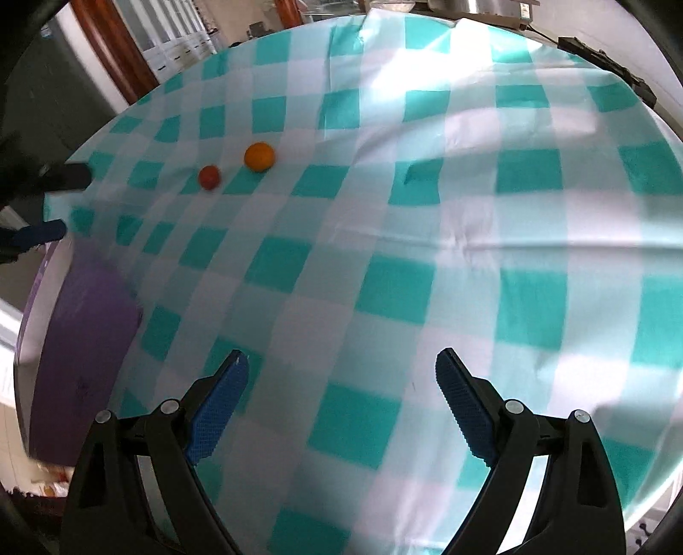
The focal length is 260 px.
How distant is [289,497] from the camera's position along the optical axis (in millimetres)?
145

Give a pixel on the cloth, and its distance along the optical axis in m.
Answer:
[384,290], 0.207 m

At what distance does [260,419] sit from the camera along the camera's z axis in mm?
178

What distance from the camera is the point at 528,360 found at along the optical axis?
5.90 inches

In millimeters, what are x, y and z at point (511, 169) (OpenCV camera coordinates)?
(131, -89, 160)

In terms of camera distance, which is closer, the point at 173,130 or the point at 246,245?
the point at 246,245

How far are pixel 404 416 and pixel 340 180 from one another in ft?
0.778

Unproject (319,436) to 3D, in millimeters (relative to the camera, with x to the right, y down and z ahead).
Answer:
(-17, 110, 166)

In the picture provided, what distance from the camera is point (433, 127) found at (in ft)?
0.737

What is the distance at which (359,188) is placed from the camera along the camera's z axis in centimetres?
26.2

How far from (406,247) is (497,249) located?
78 millimetres

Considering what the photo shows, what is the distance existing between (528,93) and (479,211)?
0.156 metres

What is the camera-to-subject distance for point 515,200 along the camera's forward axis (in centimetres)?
15.5

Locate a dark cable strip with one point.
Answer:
(605, 64)

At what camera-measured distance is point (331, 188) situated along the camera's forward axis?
0.272 m

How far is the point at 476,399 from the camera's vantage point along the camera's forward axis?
0.073 m

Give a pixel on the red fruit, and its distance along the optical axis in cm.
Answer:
(209, 177), 31.3 cm

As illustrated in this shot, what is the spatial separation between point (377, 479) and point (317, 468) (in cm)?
4.4

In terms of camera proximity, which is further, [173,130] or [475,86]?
[173,130]

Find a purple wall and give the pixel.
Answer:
(86,341)

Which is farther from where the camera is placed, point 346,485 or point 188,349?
point 188,349
